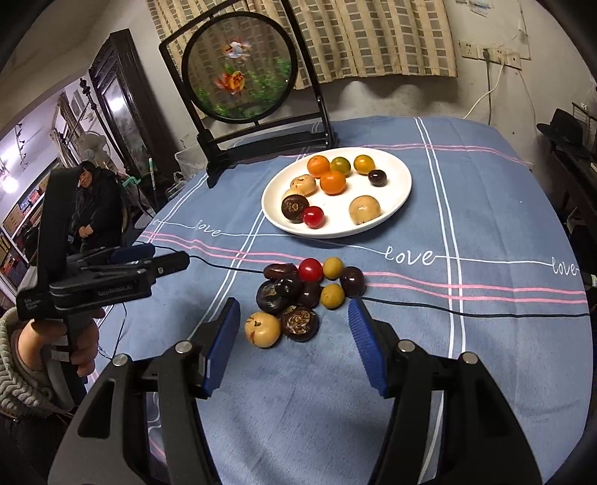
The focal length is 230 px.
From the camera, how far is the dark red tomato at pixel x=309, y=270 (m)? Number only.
0.274
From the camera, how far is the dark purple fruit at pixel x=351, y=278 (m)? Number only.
0.245
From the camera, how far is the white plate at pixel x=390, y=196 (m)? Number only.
0.337
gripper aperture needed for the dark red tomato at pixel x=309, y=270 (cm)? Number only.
2.9
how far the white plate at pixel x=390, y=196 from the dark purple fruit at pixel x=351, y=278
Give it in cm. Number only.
17.2
